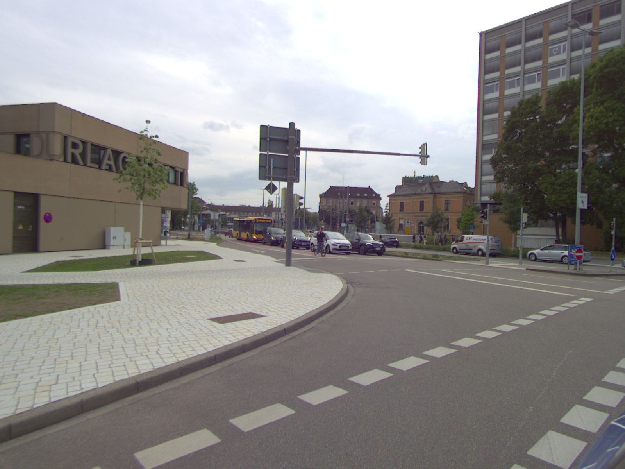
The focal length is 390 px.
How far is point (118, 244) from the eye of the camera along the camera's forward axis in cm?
2412

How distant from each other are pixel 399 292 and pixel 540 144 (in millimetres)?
36519

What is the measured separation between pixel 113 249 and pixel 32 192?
494cm

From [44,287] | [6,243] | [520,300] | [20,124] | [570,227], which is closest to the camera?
[520,300]

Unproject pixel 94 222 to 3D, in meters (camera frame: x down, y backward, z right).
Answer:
(-0.70, -22.87, -12.86)

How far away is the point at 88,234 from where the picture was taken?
22.5 metres

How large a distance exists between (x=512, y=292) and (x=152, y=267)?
1190 centimetres

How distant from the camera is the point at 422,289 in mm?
10473

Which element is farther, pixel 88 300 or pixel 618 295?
pixel 618 295

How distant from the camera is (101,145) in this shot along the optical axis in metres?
23.3

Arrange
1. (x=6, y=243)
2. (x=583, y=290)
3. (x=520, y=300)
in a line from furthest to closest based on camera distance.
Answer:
(x=6, y=243), (x=583, y=290), (x=520, y=300)

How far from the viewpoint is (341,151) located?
18.2m

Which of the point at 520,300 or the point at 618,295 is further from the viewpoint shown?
the point at 618,295

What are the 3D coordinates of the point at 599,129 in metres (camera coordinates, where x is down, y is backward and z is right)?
(-10.67, -41.04, 30.45)

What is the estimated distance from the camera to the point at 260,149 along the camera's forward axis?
17.1 meters

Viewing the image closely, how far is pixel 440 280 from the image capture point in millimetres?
12489

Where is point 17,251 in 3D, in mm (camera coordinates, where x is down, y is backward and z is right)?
(767, -18662, -14190)

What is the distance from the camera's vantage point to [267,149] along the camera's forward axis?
17.1 meters

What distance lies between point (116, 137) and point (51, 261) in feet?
35.8

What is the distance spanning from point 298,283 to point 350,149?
9.64 meters

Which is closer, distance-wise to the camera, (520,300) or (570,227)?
(520,300)

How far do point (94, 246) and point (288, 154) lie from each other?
1361 cm

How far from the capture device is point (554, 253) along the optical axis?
1186 inches
